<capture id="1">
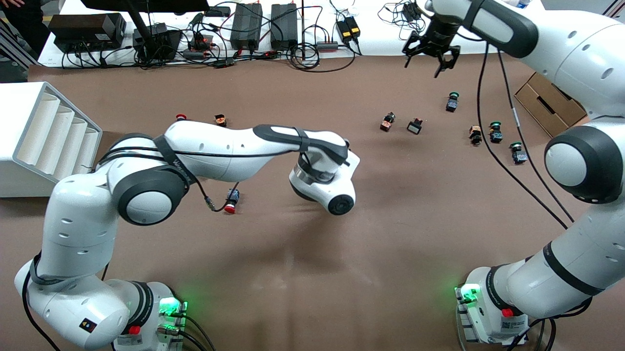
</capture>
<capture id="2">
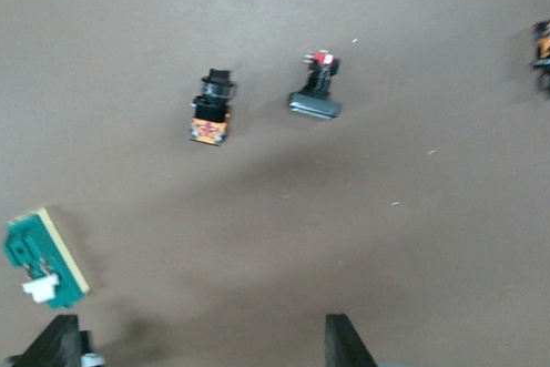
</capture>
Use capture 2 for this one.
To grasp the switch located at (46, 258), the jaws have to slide left.
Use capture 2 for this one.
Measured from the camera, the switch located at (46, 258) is 0.50 meters away.
